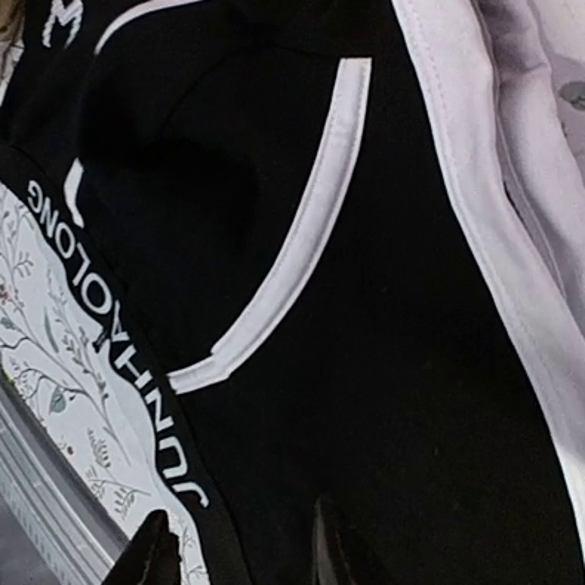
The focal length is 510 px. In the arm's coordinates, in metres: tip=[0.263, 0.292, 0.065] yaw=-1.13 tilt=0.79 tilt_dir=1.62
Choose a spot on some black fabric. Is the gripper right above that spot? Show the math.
Black fabric: pixel (385, 400)
Where the gripper would land: (385, 425)
Error right in the image ≈ -0.001 m
Error up in the image ≈ 0.008 m
Image right, in the arm's axes = (cos(yaw), sin(yaw)) = (cos(-1.13), sin(-1.13)) = (0.427, -0.904)
Image up, in the arm's axes = (-sin(yaw), cos(yaw)) = (0.904, 0.427)
Move = error right × image right + error up × image up = -0.001 × (0.427, -0.904) + 0.008 × (0.904, 0.427) = (0.007, 0.004) m
Target = tip + move = (0.263, 0.292) + (0.007, 0.004) = (0.270, 0.296) m
Length of the move = √(0.007² + 0.004²) = 0.008 m
Lined up (within 0.02 m)? 0.008 < 0.02, so yes
